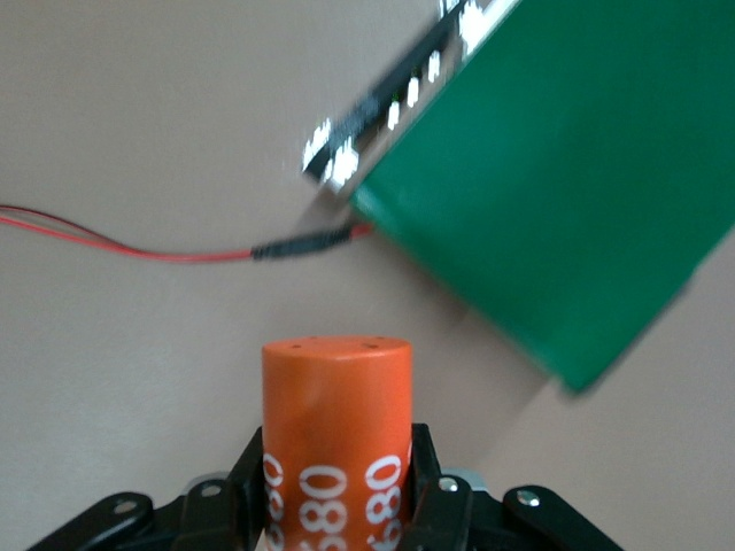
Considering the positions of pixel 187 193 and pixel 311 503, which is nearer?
pixel 311 503

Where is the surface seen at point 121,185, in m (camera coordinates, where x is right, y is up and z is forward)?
(-0.150, 0.057, 0.265)

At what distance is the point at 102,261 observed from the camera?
0.270 m

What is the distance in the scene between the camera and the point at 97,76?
256 mm

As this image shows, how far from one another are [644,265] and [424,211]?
10.8 centimetres

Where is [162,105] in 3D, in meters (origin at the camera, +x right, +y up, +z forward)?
(-0.123, 0.103, 0.260)

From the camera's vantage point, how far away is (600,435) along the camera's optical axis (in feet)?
0.972

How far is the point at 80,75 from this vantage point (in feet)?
0.840

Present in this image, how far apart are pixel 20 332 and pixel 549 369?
0.312 metres

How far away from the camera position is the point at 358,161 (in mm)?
206

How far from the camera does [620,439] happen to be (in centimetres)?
29.7

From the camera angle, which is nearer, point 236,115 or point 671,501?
point 236,115

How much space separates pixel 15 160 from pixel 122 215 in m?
0.068

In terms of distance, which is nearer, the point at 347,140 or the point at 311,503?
the point at 311,503

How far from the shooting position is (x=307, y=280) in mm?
276

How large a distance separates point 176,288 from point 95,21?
159 mm

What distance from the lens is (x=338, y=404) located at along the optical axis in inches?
4.71
